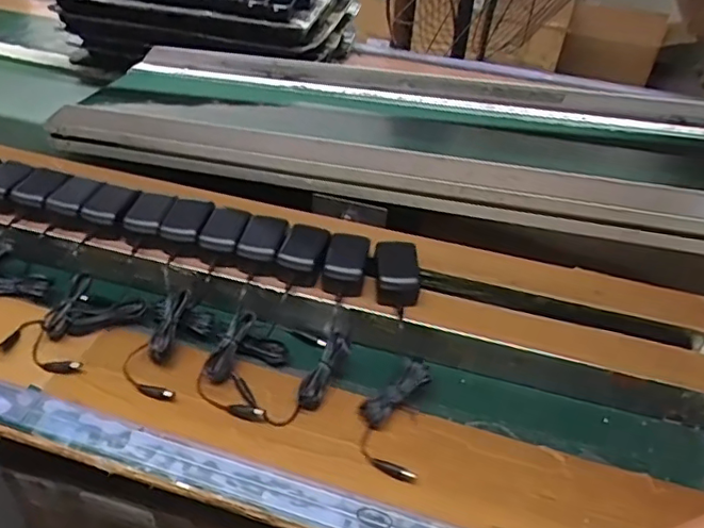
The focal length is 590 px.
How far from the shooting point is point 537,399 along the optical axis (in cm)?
57.3

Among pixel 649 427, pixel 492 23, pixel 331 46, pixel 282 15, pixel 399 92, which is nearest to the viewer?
pixel 649 427

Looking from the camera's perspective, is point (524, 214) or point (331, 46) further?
point (331, 46)

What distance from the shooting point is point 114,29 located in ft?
3.20

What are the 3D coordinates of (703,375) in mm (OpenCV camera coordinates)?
(312, 99, 531)

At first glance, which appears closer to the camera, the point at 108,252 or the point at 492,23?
the point at 108,252

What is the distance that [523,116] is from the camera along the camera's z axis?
2.426 feet

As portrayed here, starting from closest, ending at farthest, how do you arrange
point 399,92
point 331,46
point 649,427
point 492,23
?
1. point 649,427
2. point 399,92
3. point 331,46
4. point 492,23

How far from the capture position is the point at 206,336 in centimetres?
60.2

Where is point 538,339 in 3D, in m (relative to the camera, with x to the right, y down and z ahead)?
(0.175, 0.071, 0.561)

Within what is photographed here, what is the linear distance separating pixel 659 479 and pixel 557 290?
193mm

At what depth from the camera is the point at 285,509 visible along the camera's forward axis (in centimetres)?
47.6

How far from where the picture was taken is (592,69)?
2.10 meters

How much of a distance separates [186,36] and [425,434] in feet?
2.43

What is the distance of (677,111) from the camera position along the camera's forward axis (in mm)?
701

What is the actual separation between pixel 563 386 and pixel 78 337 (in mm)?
481

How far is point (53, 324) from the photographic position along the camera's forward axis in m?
0.59

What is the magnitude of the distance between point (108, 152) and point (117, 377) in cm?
34.9

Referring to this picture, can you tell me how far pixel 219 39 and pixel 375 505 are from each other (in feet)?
2.44

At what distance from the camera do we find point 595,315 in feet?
1.93

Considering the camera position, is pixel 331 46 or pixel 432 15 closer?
pixel 331 46

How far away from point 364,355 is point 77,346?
0.29m

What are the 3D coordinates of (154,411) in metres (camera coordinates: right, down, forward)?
(-0.177, 0.132, 0.532)
